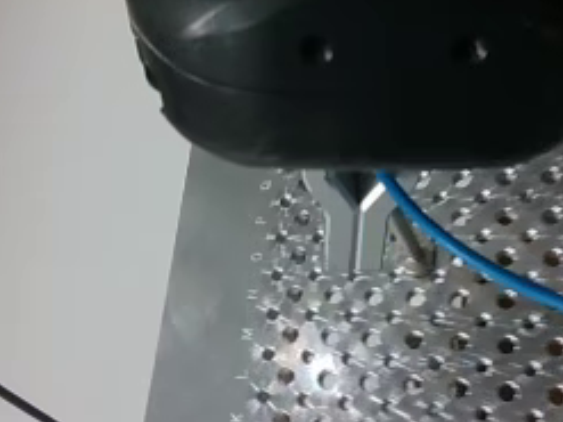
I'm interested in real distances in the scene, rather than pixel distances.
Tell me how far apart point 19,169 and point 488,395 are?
0.312 meters

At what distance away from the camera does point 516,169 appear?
325 millimetres

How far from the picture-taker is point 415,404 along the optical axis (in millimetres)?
303

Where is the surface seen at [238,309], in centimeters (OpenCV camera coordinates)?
(-2.2, 4.9, 34.8)

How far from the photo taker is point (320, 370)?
322mm

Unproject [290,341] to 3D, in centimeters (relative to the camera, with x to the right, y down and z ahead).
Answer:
(0.4, 6.3, 33.4)

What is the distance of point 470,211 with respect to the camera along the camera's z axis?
1.067ft

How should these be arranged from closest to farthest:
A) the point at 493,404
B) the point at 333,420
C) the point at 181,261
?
the point at 493,404, the point at 333,420, the point at 181,261

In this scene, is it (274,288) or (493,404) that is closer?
(493,404)

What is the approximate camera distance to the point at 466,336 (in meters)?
0.306

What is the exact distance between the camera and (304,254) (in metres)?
0.350

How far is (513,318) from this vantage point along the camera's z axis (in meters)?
0.301

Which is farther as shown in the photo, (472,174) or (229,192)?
(229,192)

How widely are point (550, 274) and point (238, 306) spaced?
5.85 inches

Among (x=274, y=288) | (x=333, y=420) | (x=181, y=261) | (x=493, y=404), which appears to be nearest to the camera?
(x=493, y=404)

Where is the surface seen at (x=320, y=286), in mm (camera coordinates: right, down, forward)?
(19, 37, 338)

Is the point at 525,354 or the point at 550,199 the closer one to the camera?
the point at 525,354

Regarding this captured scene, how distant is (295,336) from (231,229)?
69 millimetres

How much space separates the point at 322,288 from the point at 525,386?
10.2cm

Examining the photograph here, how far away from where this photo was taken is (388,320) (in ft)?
1.057

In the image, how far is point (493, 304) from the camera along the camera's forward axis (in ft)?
1.005

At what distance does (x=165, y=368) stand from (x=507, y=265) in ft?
0.568
